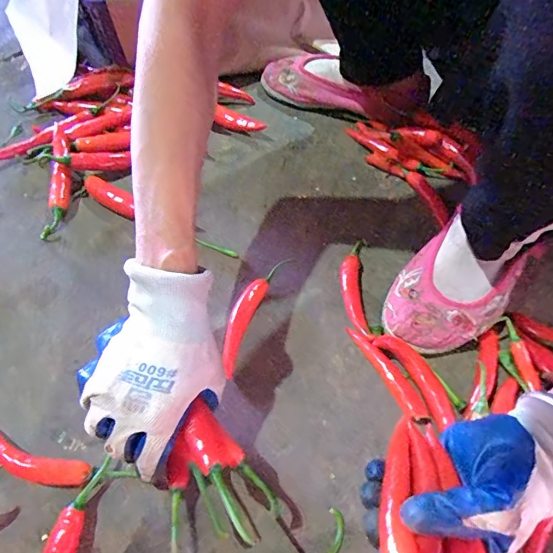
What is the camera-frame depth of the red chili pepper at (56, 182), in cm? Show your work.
Edges: (57, 123), (44, 240)
True size across the view: about 13.9 cm
Size in the image = sqrt((57 - 44)^2 + (240 - 123)^2) = 118 px
Focal length: about 430 px
Distance = focal length * true size / size in the image = 430 * 13.9 / 118 = 50.7 cm
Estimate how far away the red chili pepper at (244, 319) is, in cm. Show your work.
Edges: (286, 259), (226, 379)
True size across the view: about 13.4 cm
Size in the image = sqrt((286 - 226)^2 + (379 - 259)^2) = 134 px
Distance = focal length * true size / size in the image = 430 * 13.4 / 134 = 43.0 cm
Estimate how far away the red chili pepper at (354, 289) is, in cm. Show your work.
Edges: (357, 242), (366, 335)
True size across the view: about 9.6 cm
Size in the image = sqrt((366 - 357)^2 + (335 - 242)^2) = 93 px
Distance = focal length * true size / size in the image = 430 * 9.6 / 93 = 44.4 cm
